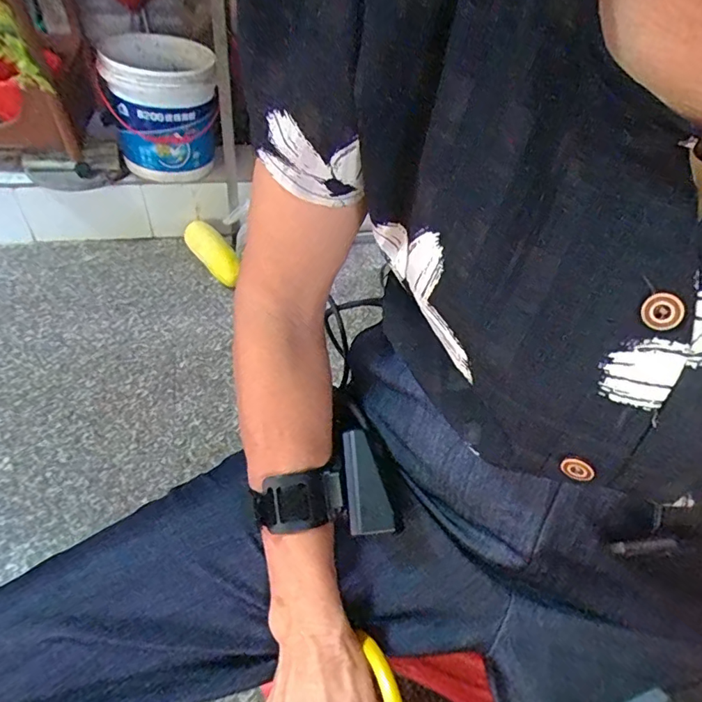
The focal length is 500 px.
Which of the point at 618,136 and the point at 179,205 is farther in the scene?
the point at 179,205

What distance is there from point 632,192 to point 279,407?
23.1 centimetres

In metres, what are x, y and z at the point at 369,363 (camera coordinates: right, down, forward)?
(0.014, 0.010, 0.368)

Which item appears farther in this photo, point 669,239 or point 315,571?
point 315,571

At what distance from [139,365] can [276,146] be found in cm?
86.6

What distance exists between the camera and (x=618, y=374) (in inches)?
7.36

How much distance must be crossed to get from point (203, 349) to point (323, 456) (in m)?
0.778

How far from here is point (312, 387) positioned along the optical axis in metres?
0.345

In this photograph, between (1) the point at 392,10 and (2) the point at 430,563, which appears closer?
(1) the point at 392,10

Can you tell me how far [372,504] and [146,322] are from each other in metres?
0.893

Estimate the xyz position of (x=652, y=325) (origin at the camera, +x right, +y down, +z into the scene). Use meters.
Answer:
(0.108, -0.009, 0.178)

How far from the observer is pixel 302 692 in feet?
0.985

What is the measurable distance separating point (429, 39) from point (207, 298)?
3.345ft

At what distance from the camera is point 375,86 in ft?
0.661

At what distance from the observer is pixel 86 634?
31.0 cm

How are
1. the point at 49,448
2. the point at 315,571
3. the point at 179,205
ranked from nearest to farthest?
the point at 315,571
the point at 49,448
the point at 179,205

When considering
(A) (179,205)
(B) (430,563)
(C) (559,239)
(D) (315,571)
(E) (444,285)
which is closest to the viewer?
(C) (559,239)

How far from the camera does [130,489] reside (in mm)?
854

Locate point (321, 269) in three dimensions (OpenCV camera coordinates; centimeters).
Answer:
(-1.8, -5.1, 31.1)

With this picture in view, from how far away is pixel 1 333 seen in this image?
0.997 m

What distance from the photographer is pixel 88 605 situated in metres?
0.313

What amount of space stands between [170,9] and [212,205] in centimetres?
41.5

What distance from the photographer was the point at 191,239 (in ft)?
3.786
